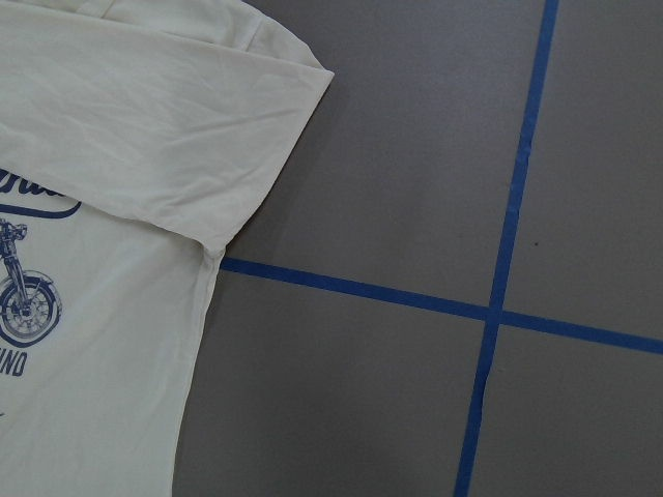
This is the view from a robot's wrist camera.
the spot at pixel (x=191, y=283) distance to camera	34.5 cm.
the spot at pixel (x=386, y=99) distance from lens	35.5 cm.
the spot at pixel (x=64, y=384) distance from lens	34.1 cm.
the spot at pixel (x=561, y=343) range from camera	34.4 cm.
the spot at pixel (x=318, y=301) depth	34.7 cm.
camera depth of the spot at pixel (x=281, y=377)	34.4 cm.
